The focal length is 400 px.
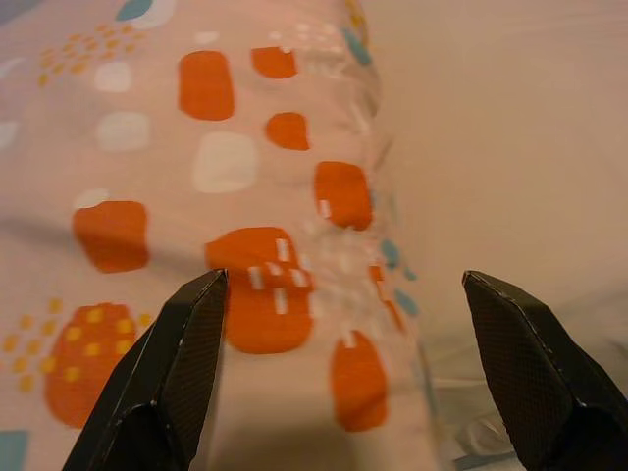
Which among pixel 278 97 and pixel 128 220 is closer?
pixel 128 220

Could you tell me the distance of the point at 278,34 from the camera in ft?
0.643

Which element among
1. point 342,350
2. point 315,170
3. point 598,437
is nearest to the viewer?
point 598,437

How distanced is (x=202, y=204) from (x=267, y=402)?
0.232 ft

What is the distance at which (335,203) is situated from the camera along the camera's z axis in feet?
0.519

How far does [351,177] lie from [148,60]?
0.109 metres

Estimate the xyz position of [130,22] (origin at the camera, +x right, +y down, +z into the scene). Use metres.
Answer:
(-0.094, -0.106, 0.201)

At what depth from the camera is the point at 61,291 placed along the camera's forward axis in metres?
0.123

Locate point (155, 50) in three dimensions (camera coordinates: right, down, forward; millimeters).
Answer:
(-75, -85, 187)

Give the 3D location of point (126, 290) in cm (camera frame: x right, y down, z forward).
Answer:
(-5.8, 1.9, 12.3)

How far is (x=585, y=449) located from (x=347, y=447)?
0.068m

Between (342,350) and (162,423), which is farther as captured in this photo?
(342,350)

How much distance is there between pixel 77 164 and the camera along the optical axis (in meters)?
0.147

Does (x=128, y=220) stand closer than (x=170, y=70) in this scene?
Yes

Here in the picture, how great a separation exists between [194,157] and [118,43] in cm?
8.4

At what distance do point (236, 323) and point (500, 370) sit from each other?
7.6 centimetres

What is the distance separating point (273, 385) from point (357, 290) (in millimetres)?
46

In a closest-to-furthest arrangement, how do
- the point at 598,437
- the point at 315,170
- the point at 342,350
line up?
the point at 598,437 < the point at 342,350 < the point at 315,170

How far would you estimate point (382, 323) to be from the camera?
146mm

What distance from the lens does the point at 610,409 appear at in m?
0.065

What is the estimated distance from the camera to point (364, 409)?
0.125 metres

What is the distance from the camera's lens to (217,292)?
104mm

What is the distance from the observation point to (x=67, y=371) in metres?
0.111
